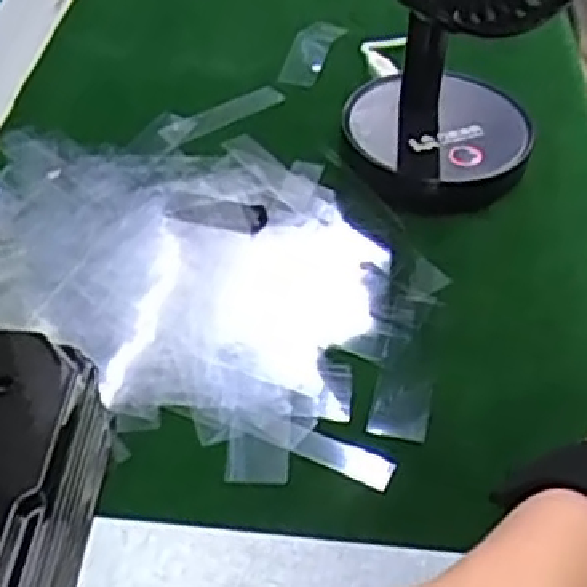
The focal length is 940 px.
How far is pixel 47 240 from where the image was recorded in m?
0.414

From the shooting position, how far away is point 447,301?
393mm

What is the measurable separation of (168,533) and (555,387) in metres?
0.158

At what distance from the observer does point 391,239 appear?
0.428 metres

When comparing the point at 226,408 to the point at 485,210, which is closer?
the point at 226,408

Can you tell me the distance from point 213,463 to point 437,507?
0.080 meters

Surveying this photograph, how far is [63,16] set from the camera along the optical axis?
0.553 meters

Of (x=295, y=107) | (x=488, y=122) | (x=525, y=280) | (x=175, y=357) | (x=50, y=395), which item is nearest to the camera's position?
(x=50, y=395)

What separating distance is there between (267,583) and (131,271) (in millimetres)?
148

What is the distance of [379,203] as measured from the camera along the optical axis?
0.429m

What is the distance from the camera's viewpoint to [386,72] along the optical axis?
0.482 meters

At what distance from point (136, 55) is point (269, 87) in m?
0.078

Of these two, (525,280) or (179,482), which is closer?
(179,482)

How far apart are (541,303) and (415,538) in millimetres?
130

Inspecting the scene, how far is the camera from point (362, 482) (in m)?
0.333

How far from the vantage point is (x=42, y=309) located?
38.1 cm

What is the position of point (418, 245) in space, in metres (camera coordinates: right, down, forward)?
(0.056, -0.021, 0.416)

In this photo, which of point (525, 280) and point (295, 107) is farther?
point (295, 107)

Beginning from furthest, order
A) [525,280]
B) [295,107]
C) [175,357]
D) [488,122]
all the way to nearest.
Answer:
[295,107] > [488,122] > [525,280] > [175,357]

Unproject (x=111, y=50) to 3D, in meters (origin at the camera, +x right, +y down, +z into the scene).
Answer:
(-0.102, -0.136, 0.530)

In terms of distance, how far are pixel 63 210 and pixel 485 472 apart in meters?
0.219

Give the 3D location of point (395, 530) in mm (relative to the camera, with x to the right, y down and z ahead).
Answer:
(34, 79, 318)

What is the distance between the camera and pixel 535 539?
0.252 meters
